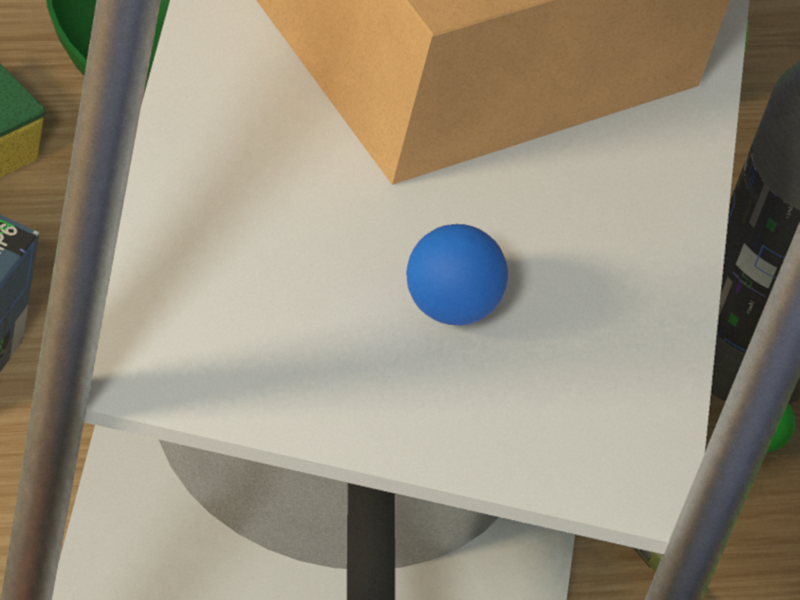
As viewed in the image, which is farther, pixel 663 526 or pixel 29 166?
pixel 29 166

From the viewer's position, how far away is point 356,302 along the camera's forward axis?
1.296 m

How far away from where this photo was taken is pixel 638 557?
1658 mm

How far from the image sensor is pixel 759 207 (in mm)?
1643

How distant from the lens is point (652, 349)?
4.294 feet

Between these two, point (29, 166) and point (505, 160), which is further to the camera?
point (29, 166)

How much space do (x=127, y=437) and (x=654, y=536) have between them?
0.455m

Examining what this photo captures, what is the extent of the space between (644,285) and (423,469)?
0.141 m

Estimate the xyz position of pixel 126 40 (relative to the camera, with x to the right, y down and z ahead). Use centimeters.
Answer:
(-8.9, -8.5, 107.8)

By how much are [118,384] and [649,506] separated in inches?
8.15

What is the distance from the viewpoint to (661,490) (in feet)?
4.142

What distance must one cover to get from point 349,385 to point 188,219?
0.100 m

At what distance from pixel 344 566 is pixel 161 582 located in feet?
0.298

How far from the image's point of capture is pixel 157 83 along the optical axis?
4.442 feet

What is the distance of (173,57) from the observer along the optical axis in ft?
4.479

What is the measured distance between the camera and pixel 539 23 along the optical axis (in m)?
1.310

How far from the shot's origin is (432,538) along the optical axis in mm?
1606

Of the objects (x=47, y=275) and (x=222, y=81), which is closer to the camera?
(x=222, y=81)

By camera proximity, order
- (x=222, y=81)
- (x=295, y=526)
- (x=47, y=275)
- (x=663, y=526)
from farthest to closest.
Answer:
(x=47, y=275) → (x=295, y=526) → (x=222, y=81) → (x=663, y=526)

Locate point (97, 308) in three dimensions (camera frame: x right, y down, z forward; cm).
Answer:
(-10.8, 0.3, 118.3)

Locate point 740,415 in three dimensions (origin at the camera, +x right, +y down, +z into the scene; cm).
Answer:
(12.1, 4.1, 117.5)

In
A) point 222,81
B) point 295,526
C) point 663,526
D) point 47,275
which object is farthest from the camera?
point 47,275

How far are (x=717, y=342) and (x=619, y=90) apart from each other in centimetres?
36.0
